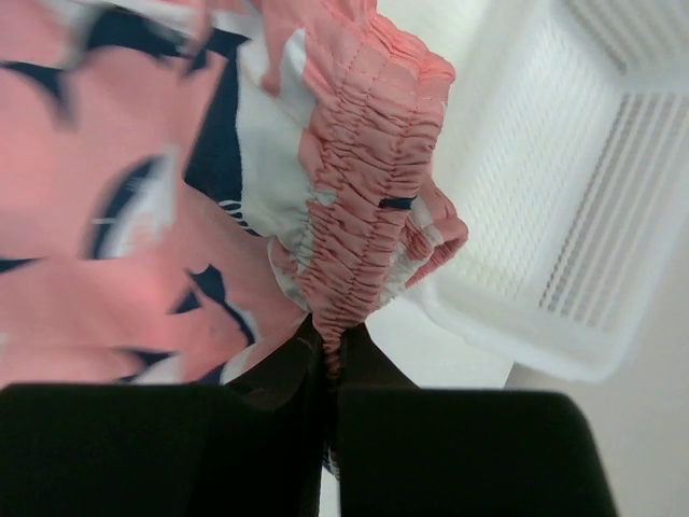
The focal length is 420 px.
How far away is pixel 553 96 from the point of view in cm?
41.9

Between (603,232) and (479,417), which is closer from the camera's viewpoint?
(479,417)

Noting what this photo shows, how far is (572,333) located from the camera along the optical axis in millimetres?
411

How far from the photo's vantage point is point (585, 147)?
45.2 cm

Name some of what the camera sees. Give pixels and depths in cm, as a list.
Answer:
- shorts [362,194]: 10.7 cm

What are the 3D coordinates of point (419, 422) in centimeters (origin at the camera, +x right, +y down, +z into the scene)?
(0.5, 1.2, 3.1)

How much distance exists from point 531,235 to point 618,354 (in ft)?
0.47

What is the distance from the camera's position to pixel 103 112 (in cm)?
23.7

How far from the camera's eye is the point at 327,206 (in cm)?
11.1

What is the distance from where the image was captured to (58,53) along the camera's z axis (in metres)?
0.23

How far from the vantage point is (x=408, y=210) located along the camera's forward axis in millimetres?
107

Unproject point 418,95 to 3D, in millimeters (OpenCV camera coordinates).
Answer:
(18, -41, 104)

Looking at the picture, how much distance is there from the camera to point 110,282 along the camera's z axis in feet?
0.81

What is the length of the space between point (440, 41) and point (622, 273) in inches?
10.97

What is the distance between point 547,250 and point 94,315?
1.411 ft

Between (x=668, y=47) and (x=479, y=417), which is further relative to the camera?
(x=668, y=47)

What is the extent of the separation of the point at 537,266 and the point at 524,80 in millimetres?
194

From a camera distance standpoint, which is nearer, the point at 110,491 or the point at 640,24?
the point at 110,491
